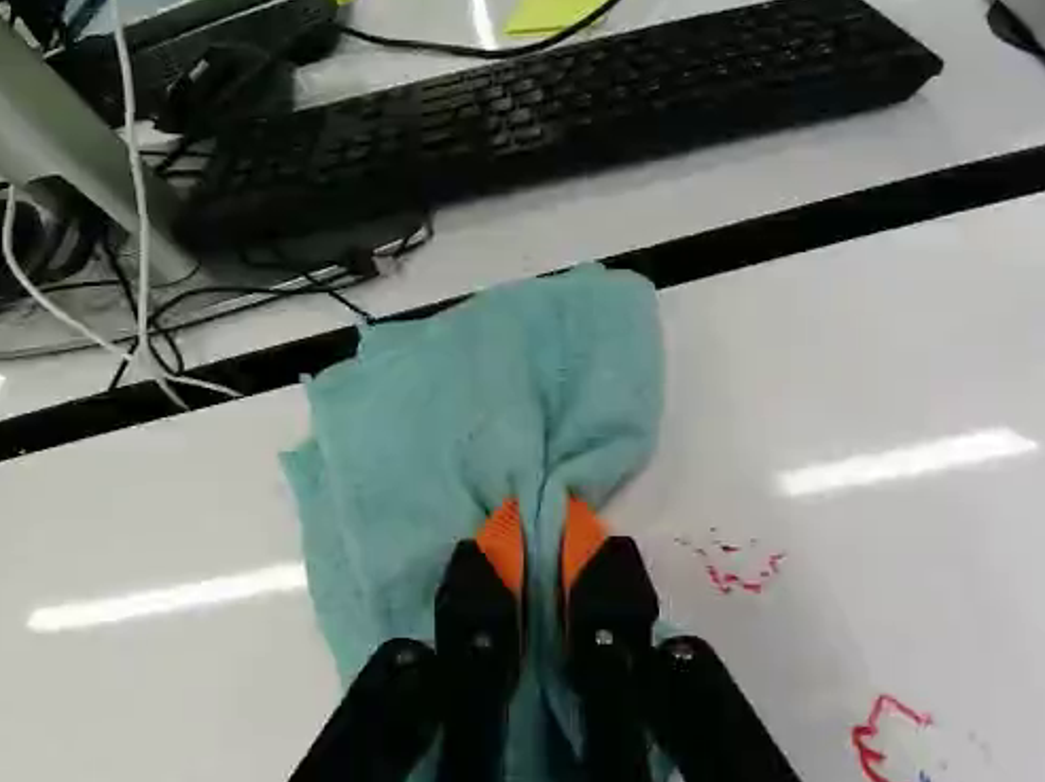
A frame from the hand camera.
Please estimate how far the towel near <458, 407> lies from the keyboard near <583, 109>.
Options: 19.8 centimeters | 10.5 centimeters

19.8 centimeters

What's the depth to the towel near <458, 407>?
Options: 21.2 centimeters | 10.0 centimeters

21.2 centimeters

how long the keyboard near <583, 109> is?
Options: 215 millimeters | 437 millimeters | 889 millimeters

437 millimeters

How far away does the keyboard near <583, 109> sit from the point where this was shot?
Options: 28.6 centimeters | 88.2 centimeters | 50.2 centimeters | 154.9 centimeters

28.6 centimeters

